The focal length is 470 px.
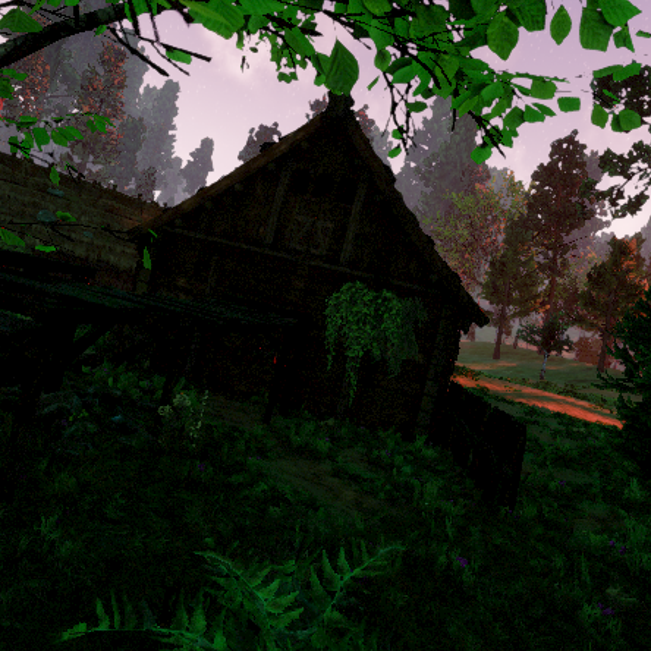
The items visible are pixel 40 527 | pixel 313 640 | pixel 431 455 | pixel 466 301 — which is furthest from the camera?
pixel 466 301

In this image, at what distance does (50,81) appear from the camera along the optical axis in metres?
70.0

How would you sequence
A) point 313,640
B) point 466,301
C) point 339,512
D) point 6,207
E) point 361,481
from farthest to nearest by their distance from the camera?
point 6,207 → point 466,301 → point 361,481 → point 339,512 → point 313,640

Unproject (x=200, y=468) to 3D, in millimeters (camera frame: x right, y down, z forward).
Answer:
(-1214, 1363, 4627)

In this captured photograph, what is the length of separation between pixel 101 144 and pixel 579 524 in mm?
83059

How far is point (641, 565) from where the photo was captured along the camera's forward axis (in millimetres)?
5200

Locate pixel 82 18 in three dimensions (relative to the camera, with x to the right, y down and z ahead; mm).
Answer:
(-808, -1022, 1475)

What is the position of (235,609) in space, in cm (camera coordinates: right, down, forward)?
(-49, 153, 267)

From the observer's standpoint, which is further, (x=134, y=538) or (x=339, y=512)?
(x=339, y=512)

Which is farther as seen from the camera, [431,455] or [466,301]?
[466,301]

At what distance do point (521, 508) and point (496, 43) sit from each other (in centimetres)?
646

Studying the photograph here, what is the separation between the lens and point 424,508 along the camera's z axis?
5.39 m

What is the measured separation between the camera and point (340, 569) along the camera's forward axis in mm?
2737

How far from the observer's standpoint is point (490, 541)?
4972 millimetres

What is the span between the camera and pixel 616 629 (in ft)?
13.3

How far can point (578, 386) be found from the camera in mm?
34657

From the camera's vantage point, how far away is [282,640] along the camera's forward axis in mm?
2372

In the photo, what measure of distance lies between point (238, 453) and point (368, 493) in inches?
71.6

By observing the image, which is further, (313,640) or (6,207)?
(6,207)

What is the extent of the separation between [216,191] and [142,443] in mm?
8179

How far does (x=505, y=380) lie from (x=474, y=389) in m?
5.87

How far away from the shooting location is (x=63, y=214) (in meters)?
2.23

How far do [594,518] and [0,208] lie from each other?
2896 centimetres
